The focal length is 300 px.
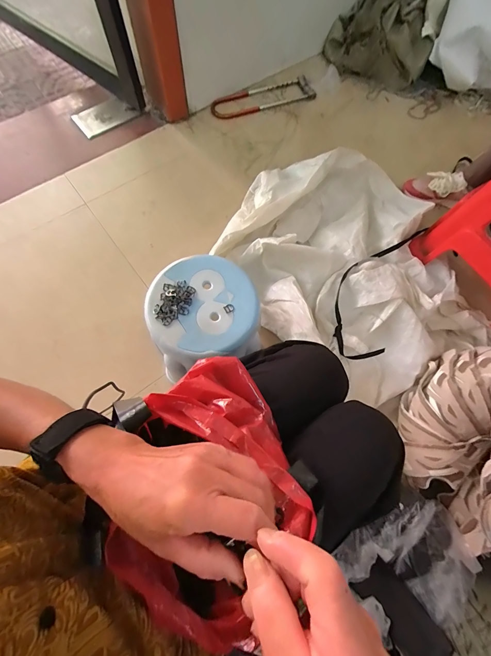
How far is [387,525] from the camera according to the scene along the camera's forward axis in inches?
22.82

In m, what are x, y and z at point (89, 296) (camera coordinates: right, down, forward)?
(-0.453, -0.091, 0.870)

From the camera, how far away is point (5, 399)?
25.5 cm

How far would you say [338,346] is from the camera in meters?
0.759

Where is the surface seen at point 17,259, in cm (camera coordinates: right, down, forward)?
(-62.0, -18.7, 81.3)

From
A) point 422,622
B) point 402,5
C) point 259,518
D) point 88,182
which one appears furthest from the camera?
point 402,5

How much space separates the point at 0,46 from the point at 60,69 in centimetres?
23.1

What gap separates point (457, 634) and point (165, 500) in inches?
26.12

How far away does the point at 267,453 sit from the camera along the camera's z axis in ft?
0.982

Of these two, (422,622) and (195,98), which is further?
(195,98)

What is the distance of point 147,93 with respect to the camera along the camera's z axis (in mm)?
993

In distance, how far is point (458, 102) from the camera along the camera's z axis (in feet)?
3.694

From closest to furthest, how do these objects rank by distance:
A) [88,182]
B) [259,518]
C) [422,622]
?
[259,518] < [422,622] < [88,182]

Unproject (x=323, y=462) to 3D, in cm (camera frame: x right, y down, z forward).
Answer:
(8.5, 14.6, 32.5)

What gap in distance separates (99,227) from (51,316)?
11.53 inches

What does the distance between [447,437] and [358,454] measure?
0.407m

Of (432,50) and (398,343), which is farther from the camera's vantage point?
(432,50)

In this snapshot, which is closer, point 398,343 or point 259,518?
point 259,518

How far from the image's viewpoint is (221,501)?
0.172 m

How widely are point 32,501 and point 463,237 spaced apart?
99.0cm

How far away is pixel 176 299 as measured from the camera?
60.4cm

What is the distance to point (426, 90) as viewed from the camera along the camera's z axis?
3.733 feet

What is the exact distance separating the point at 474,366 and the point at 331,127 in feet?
2.988
